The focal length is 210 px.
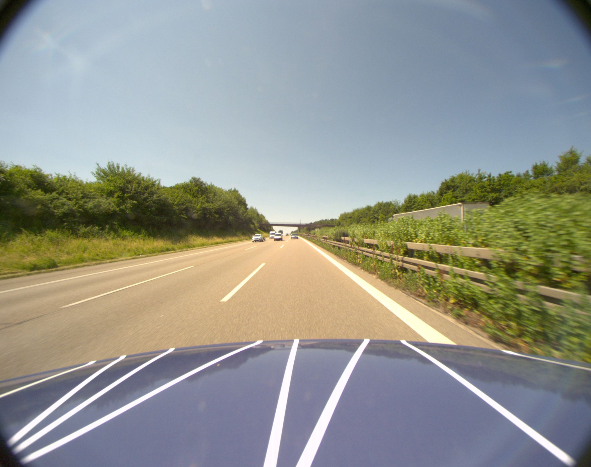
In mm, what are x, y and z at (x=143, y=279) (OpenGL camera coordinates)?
(-6263, -1800, -8506)

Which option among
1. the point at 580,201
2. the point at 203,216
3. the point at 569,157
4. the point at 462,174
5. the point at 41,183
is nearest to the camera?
the point at 41,183

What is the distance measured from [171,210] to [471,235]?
3721 centimetres

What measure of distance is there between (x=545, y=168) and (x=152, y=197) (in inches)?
1936

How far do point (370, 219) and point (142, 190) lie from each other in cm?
6843

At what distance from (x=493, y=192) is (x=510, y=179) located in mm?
2245

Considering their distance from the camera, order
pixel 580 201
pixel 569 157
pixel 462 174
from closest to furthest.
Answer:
pixel 580 201, pixel 569 157, pixel 462 174

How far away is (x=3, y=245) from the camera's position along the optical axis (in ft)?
41.3

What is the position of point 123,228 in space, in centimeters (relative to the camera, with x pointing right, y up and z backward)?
(-1981, 89, -2368)

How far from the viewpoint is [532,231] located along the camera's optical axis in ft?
9.61

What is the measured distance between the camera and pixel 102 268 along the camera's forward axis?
40.1 ft

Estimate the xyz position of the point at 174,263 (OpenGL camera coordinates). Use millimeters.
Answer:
(-7853, -1791, -13377)

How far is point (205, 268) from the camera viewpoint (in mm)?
10931

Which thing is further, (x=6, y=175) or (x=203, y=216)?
(x=203, y=216)

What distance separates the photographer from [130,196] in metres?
25.5

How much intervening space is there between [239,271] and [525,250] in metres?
9.09

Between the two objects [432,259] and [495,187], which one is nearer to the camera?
[432,259]

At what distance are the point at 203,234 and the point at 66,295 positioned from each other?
37.8 m

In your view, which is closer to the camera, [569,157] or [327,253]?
[327,253]

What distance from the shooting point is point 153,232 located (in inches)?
1058

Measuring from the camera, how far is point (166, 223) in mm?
32720

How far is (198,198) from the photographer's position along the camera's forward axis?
153 ft

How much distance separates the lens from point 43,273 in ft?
34.6
